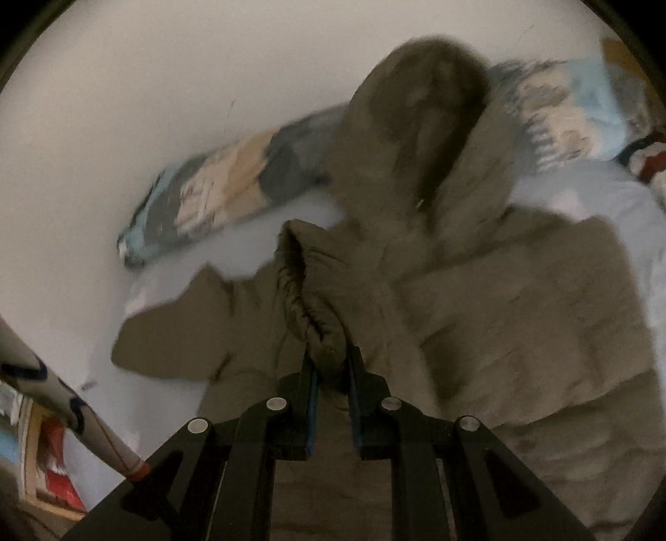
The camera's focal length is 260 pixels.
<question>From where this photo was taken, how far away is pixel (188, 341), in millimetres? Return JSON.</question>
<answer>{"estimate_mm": 322}</answer>
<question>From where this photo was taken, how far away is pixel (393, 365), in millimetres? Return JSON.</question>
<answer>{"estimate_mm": 186}</answer>
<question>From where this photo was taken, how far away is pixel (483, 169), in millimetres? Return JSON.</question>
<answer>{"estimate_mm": 248}</answer>
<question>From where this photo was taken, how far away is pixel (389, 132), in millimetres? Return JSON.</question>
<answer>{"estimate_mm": 267}</answer>
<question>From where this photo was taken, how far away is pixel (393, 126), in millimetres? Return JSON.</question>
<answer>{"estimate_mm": 262}</answer>
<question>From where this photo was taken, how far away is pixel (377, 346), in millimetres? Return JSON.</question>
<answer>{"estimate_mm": 197}</answer>
